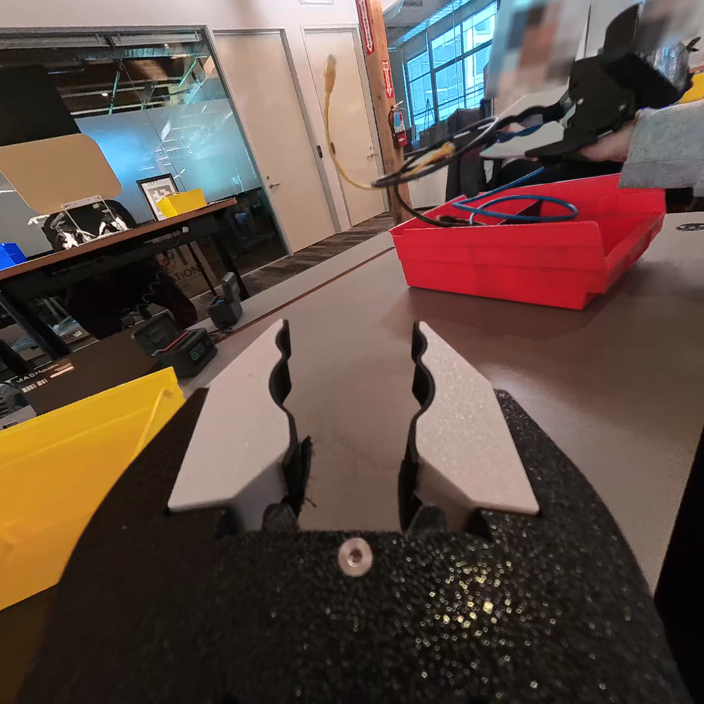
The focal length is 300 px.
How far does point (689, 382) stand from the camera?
230 millimetres

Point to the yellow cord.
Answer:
[327,114]

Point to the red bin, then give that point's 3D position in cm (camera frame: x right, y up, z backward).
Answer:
(495, 267), at (18.7, 11.1, -38.5)

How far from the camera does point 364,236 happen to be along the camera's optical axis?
4133 mm

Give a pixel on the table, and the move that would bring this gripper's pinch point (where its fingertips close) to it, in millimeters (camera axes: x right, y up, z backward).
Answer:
(533, 381), offset (167, -42, -121)

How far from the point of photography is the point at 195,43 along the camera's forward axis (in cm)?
310.8

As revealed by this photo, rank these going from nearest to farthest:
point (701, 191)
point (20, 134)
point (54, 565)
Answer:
point (54, 565) → point (701, 191) → point (20, 134)

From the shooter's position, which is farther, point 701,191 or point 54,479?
point 701,191

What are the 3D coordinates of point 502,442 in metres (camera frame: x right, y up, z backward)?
(0.038, -0.023, -0.075)

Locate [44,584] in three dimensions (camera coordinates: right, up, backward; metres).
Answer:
(-0.238, -0.180, -0.228)

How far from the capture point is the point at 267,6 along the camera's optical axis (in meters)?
3.37

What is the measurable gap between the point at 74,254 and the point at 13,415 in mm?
1111

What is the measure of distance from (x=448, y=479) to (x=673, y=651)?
20.6 centimetres

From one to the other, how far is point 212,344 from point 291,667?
20.17 inches

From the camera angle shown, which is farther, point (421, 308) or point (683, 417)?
point (421, 308)

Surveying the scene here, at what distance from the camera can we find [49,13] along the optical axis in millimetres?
2415

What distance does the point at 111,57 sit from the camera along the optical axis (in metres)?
2.78

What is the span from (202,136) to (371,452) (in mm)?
4370

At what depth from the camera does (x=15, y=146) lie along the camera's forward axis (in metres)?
1.10

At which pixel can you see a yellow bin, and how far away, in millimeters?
[57, 476], 255 millimeters

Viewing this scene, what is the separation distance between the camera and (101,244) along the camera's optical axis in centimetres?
132.4
